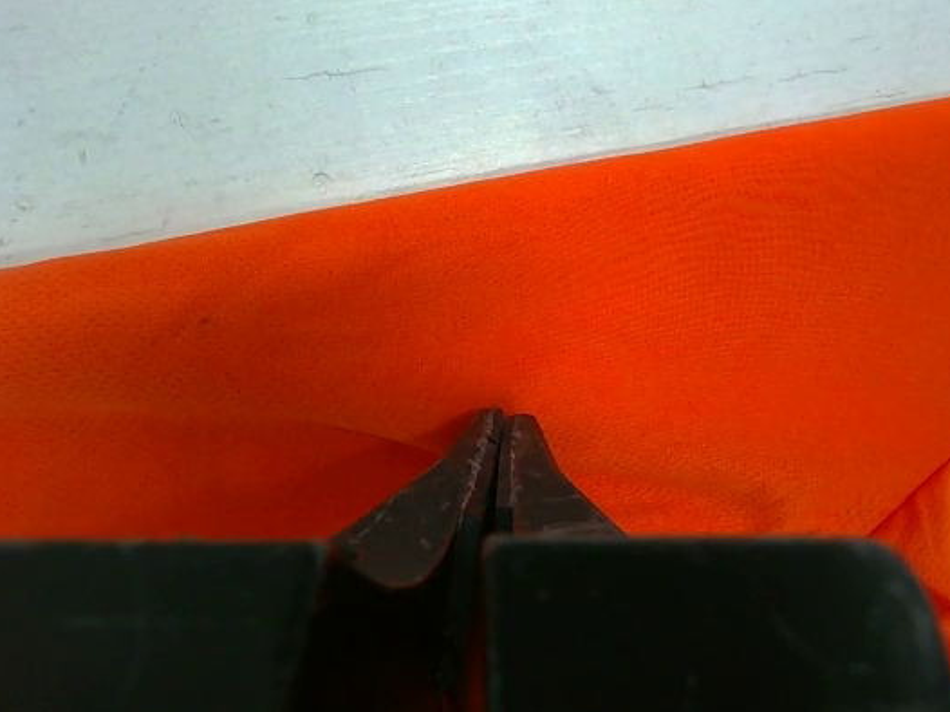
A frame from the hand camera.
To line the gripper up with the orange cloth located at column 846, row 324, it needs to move 8 centimeters right.
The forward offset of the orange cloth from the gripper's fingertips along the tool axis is 3 centimeters.
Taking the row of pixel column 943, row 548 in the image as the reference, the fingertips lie above it.
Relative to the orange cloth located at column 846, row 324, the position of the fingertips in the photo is lower.
